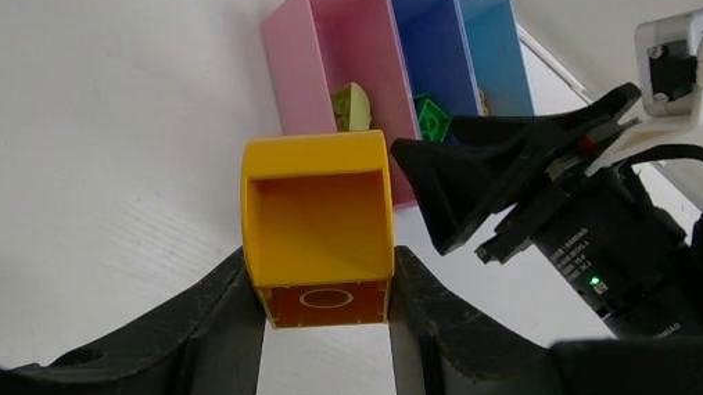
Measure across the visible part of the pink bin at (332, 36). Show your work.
Physical size ≈ 9.8 cm
Opposite edges: (273, 80), (399, 53)
Size in the image = √((399 − 273)² + (80 − 53)²) = 129 px
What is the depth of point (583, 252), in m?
0.27
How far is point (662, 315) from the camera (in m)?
0.24
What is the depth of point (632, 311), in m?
0.25
